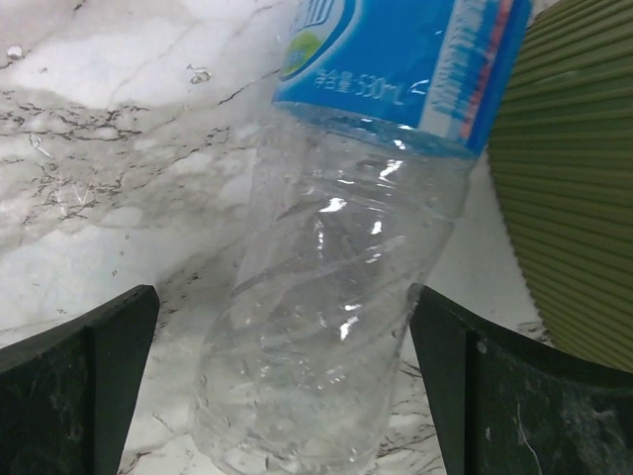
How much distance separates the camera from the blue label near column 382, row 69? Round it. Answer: 4 inches
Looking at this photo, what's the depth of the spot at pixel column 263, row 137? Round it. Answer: 6 inches
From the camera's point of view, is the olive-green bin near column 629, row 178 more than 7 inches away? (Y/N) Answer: N
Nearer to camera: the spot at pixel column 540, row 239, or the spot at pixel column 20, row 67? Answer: the spot at pixel column 20, row 67
